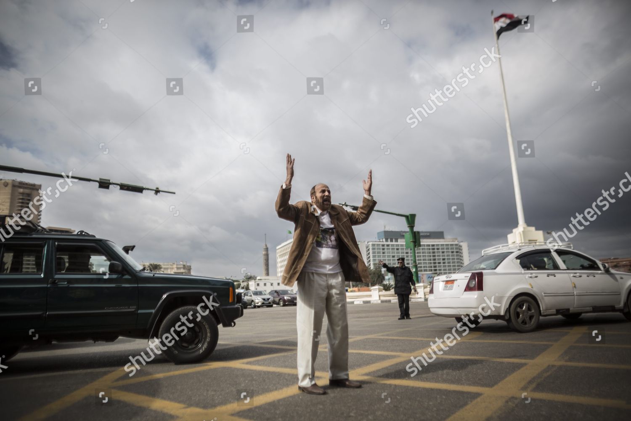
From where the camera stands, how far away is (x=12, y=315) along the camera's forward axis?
15.9ft

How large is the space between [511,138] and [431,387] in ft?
86.5

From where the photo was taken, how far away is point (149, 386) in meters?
4.04

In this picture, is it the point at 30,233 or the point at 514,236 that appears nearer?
the point at 30,233

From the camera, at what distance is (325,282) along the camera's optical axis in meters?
3.75

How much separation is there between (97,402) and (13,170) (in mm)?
9710

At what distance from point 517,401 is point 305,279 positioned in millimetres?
1964

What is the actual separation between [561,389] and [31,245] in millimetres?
6253

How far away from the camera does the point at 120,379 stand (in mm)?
4430

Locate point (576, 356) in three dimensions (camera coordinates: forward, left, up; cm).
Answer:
(454, -301, -168)

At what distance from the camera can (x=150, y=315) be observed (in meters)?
5.32

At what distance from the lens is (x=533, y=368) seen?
4.07 m

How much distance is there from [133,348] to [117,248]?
264 cm

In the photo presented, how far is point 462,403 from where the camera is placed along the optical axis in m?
2.99

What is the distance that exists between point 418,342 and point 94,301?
4774 mm

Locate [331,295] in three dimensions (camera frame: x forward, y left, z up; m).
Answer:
(3.76, -0.15, -0.81)

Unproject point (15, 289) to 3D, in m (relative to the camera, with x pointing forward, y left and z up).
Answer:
(4.94, 3.76, -0.99)

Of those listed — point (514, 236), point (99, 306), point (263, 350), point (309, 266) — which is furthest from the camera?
point (514, 236)

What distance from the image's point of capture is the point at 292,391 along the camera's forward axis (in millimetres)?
3564

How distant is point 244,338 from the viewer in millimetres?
8406

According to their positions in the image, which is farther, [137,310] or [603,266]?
[603,266]

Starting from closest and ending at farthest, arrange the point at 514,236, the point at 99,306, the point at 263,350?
the point at 99,306, the point at 263,350, the point at 514,236

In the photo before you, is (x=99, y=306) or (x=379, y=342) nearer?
(x=99, y=306)
